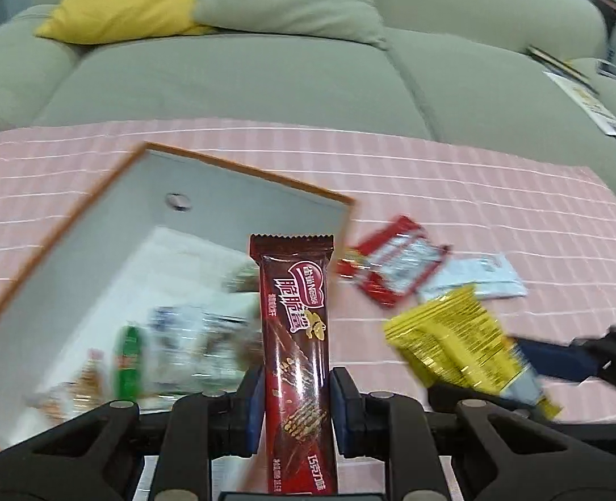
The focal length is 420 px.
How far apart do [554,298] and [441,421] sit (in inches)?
17.84

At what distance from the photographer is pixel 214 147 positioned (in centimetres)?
57.4

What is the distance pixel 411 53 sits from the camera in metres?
0.922

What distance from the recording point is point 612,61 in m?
1.251

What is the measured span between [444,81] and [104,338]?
80.9 centimetres

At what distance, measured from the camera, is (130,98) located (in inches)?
26.13

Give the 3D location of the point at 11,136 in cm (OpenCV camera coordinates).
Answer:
(-49.2, -19.8, 56.4)

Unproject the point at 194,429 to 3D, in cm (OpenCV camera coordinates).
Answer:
(-2.4, 3.8, 8.2)

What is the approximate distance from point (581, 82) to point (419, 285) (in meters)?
1.113

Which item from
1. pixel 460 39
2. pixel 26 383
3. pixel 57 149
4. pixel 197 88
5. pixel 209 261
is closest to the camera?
pixel 26 383

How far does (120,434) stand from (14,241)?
1.523ft

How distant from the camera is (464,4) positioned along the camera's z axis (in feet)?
3.587

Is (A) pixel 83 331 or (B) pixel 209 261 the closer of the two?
(A) pixel 83 331

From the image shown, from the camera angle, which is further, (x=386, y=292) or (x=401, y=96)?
(x=401, y=96)

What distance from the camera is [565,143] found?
0.750 meters

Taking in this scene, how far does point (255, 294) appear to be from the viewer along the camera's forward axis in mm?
359

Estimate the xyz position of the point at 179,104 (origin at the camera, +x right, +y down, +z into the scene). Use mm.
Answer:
(-210, -242, 650)

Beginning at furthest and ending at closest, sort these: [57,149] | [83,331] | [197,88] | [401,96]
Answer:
[401,96] → [197,88] → [57,149] → [83,331]

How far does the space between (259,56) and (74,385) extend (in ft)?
2.330

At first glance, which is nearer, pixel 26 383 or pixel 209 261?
pixel 26 383

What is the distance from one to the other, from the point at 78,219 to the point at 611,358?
1.240 feet

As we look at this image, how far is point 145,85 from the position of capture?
691mm

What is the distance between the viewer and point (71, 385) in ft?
0.891
